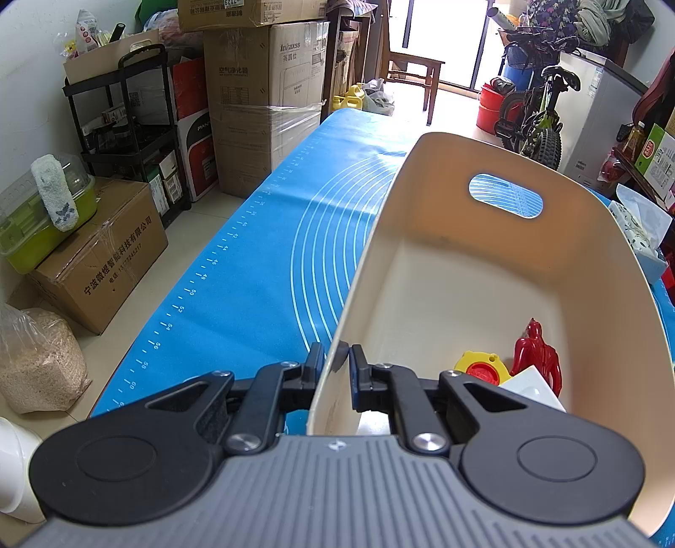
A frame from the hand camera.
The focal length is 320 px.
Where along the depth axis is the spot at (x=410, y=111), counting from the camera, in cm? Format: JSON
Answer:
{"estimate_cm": 187.9}
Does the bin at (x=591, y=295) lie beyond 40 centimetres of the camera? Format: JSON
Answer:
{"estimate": false}
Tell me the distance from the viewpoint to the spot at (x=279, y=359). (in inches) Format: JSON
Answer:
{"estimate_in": 9.1}
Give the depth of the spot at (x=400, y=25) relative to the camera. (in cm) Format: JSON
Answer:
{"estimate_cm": 222.0}
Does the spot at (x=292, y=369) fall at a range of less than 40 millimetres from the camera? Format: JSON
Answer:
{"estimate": false}
